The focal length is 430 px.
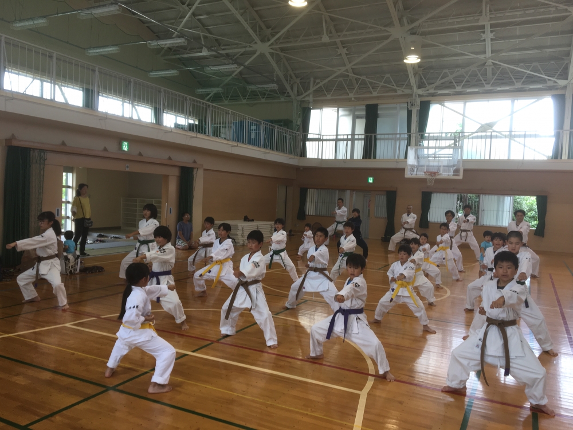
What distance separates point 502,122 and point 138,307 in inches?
604

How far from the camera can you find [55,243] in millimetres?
5641

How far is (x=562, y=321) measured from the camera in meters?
6.10

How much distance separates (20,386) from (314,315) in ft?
11.7

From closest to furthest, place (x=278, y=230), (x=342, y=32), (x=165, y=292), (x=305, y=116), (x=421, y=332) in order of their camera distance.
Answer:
(x=165, y=292) → (x=421, y=332) → (x=278, y=230) → (x=342, y=32) → (x=305, y=116)

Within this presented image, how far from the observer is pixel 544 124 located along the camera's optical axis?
48.3 feet

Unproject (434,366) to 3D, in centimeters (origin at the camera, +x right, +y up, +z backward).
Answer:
(146, -149, -425)

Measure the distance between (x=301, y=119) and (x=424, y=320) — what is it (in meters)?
13.2

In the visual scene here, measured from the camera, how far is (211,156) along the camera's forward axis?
13.4 m

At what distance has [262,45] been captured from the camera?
13875 mm

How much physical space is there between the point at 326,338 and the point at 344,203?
14150mm

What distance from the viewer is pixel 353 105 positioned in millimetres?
17516

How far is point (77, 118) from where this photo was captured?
8.22 meters

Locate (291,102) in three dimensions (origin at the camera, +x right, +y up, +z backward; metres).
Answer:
(0.20, 4.67, -17.92)

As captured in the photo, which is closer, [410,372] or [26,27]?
[410,372]

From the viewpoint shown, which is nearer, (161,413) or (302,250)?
(161,413)

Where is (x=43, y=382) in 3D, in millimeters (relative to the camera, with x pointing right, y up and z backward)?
(-1982, -1364, -3510)

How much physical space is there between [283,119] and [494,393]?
1515 centimetres

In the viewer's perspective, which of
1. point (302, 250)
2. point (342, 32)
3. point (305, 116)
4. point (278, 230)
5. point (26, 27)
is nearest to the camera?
point (278, 230)

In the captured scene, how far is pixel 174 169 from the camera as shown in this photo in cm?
1219

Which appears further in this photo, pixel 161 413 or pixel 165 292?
pixel 165 292

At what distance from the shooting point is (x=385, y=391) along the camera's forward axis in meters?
3.62

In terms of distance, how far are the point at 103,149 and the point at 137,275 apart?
285 inches
